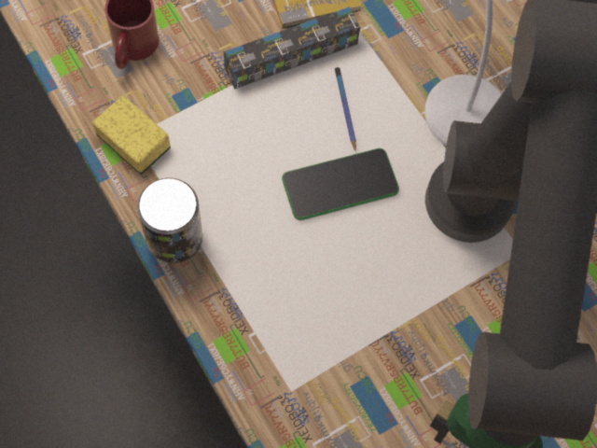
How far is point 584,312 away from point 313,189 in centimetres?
38.4

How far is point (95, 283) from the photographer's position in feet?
6.973

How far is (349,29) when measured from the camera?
139.8cm

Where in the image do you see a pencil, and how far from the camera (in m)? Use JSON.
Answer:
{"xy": [345, 108], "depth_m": 1.395}

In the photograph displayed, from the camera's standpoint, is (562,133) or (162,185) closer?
(562,133)

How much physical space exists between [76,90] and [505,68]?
60.0 centimetres

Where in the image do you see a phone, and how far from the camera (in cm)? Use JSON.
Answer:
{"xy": [340, 184], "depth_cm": 135.1}

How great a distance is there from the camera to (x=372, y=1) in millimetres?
1471

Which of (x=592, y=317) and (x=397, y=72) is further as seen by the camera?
(x=397, y=72)

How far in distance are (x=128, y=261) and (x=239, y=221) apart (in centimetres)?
86.3

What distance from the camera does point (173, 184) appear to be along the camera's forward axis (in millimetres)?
1230

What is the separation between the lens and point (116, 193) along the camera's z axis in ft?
4.404

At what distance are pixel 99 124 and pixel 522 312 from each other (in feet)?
2.222

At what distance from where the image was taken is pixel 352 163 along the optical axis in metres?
1.363

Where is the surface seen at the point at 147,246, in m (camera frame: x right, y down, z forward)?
(-0.194, 0.029, 1.306)

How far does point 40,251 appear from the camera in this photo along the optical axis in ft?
7.043

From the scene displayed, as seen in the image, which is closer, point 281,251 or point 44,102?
point 281,251

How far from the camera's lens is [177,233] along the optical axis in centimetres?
121.5

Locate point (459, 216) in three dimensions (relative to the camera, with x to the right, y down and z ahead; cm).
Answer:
(20.8, -1.0, 131.2)
